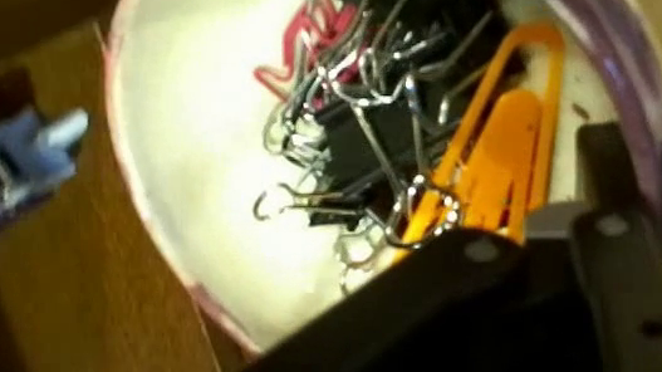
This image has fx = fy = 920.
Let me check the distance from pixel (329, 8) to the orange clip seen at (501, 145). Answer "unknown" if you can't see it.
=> Roughly 4.7 cm.
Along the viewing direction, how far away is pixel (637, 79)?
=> Roughly 14.1 cm.
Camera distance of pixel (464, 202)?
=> Roughly 17.3 cm.
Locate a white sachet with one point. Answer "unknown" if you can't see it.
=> unknown
